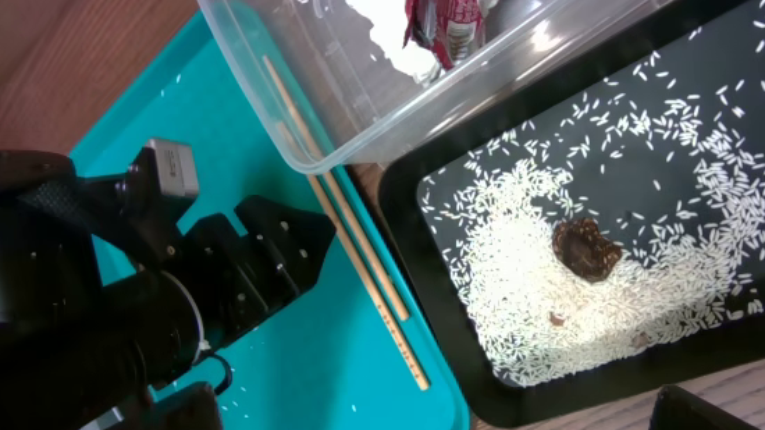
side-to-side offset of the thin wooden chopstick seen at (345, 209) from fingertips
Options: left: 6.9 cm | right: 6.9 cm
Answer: left: 6.9 cm
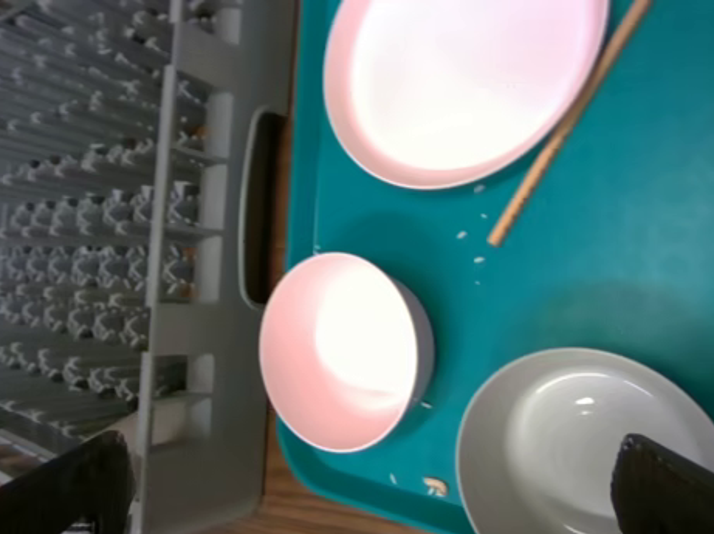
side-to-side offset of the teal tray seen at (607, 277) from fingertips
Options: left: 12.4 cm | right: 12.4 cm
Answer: right: 12.4 cm
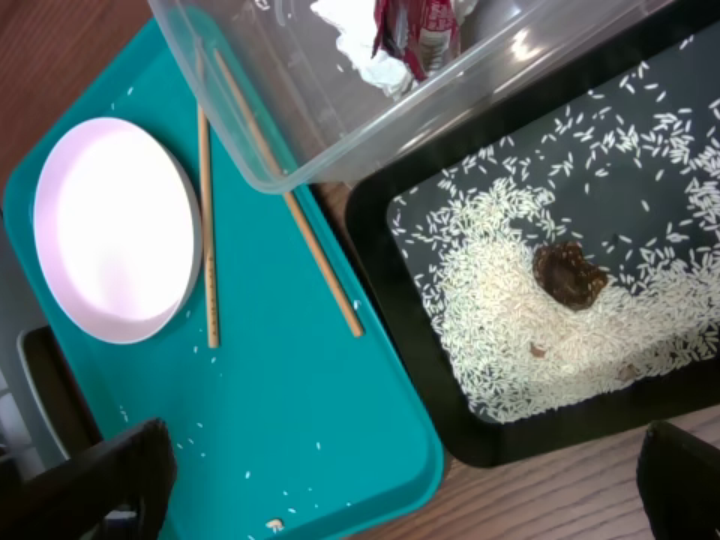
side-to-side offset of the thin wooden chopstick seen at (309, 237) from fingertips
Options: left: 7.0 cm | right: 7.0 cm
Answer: left: 7.0 cm
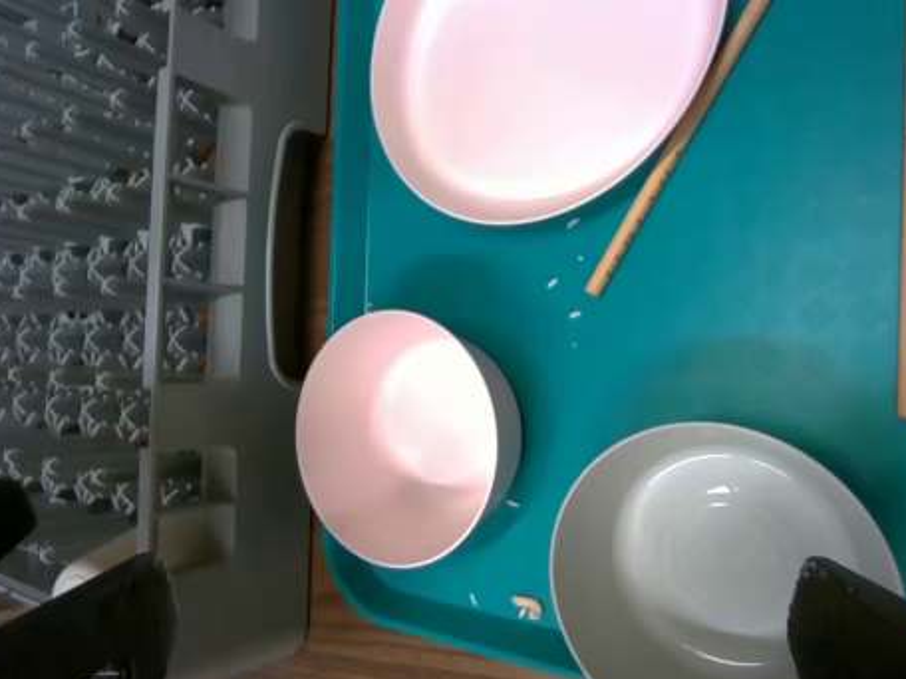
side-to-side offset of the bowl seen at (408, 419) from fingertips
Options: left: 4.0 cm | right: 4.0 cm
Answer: left: 4.0 cm
